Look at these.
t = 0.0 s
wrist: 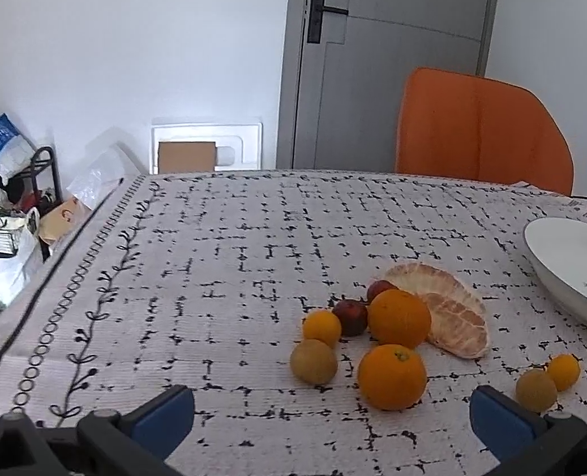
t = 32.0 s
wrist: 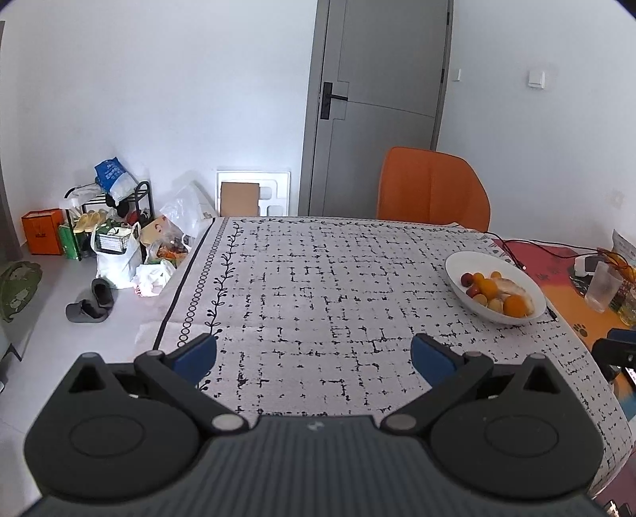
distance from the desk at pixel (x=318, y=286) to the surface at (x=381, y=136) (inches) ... 63
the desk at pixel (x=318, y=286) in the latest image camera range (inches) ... 17
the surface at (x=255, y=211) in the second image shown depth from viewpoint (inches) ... 72
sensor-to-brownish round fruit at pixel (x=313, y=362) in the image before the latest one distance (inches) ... 9
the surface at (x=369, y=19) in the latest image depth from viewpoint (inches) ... 51
